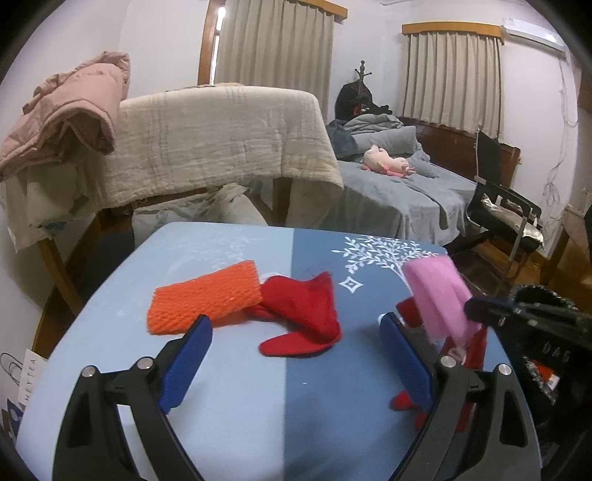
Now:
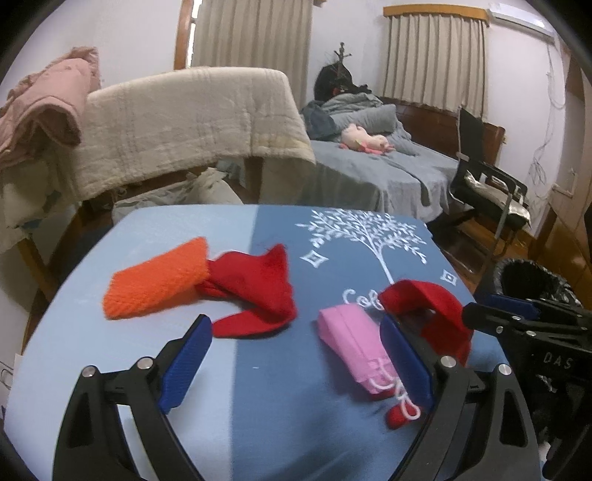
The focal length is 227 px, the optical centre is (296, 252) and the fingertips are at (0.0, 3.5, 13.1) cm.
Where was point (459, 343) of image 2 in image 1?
[475, 353]
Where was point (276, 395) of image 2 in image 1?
[324, 408]
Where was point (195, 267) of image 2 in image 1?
[248, 290]
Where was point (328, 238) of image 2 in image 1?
[361, 265]
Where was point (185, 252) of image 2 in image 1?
[235, 274]
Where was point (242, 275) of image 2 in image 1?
[291, 299]
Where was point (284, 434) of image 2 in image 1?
[330, 442]
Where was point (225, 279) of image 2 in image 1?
[274, 302]
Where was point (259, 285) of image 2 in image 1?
[306, 309]
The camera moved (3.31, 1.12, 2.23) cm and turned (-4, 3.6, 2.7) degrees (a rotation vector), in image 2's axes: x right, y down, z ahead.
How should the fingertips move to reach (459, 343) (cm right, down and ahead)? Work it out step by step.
Match in image 1: (475, 353)
Lens distortion: too large to triangulate
Depth: about 13.8 cm
Right of the camera: about 13.3 cm
Down from the camera: about 7.5 cm
From the fingertips = (right, down, depth) - fingertips = (13.3, 7.5, 13.8) - (0.0, 3.5, 13.1) = (13.3, 4.0, 0.7) cm
Is that point where the fingertips would close? no
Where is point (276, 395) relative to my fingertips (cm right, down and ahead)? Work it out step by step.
Match in image 1: (324, 408)
Lens distortion: too large to triangulate
Depth: about 14.3 cm
Right of the camera: about -1.4 cm
Down from the camera: about 10.6 cm
From the fingertips = (right, down, depth) - fingertips = (-1.4, 10.6, 14.3) - (0.0, 3.5, 13.1) = (-1.4, 7.1, 1.2) cm
Is that point where the fingertips would close? no
